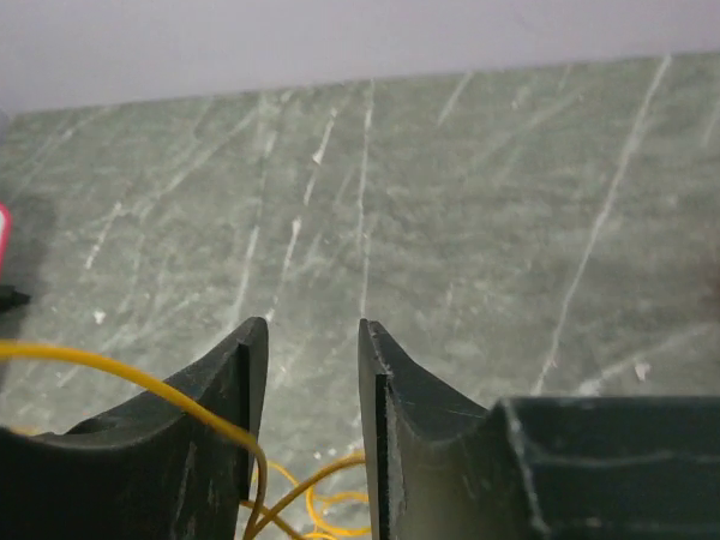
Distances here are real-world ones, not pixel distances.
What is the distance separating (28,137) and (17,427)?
1.329ft

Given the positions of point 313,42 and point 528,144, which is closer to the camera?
point 528,144

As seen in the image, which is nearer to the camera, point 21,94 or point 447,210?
point 447,210

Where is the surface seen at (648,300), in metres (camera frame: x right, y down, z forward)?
(0.179, 0.019, 0.333)

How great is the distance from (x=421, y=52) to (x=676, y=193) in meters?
0.236

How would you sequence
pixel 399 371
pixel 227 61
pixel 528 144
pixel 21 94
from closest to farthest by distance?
1. pixel 399 371
2. pixel 528 144
3. pixel 227 61
4. pixel 21 94

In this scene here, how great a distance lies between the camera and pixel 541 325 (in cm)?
34.6

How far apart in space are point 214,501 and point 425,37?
0.443m

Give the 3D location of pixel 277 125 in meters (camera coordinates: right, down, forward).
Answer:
(-0.083, -0.144, 0.514)

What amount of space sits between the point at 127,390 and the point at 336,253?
20.9 cm

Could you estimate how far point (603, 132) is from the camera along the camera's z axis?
39.7cm

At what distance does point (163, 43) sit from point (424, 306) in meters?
0.390

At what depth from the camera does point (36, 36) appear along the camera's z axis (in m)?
0.561

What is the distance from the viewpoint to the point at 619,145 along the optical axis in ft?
1.271

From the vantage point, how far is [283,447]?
14.23 inches

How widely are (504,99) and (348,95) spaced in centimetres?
14.7

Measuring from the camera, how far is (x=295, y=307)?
0.411 metres

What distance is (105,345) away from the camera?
17.97 inches

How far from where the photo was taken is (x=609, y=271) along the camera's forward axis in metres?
0.348

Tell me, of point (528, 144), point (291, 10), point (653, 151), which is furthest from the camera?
point (291, 10)

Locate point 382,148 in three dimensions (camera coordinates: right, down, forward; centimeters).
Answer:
(1.9, -10.7, 45.8)

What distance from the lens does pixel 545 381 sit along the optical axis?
33.0 centimetres
